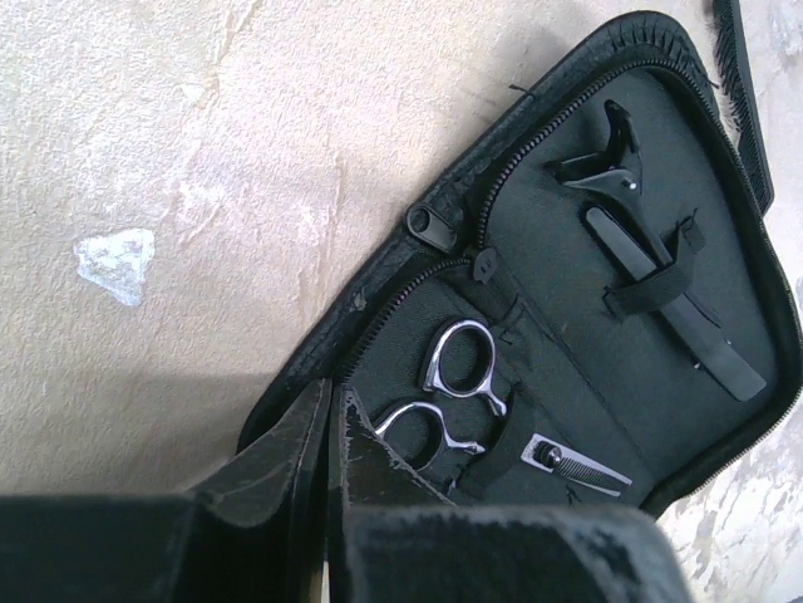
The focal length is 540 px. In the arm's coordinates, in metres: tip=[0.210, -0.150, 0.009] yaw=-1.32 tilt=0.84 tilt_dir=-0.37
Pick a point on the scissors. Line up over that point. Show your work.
Scissors: pixel (436, 383)
Going straight down, the gripper lands at: (319, 387)
Error right in the image ≈ 0.039 m
Error up in the image ≈ -0.005 m
Image right, in the arm's axes = (cos(yaw), sin(yaw)) = (cos(-1.32), sin(-1.32)) = (0.248, -0.969)
Image up, in the arm's axes = (-sin(yaw), cos(yaw)) = (0.969, 0.248)
Move = error right × image right + error up × image up = 0.039 × (0.248, -0.969) + (-0.005) × (0.969, 0.248) = (0.005, -0.039) m
Target = tip + move = (0.210, -0.150) + (0.005, -0.039) = (0.215, -0.189) m
Distance to move = √(0.005² + (-0.039)²) = 0.039 m
Lined up before the move (within 0.02 m)? 0.039 ≥ 0.02, so no
